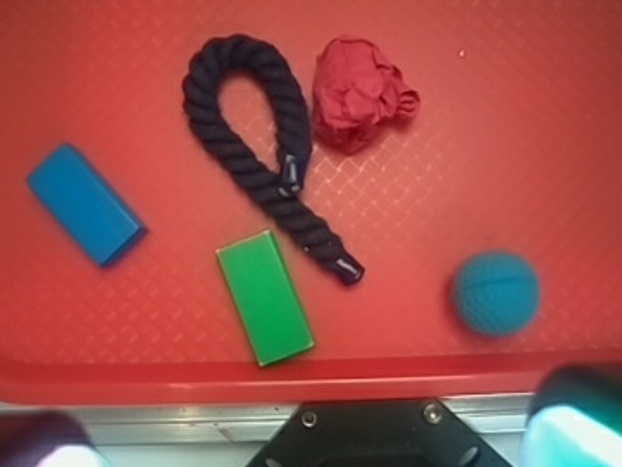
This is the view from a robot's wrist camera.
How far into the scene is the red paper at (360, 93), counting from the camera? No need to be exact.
Close to 28 cm.
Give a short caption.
Assorted small objects on a red tray
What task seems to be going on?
A robot or hand-held gripper seems to be about to pick up or move items on a tray.
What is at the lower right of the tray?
A blue textured ball
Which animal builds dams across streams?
The beaver
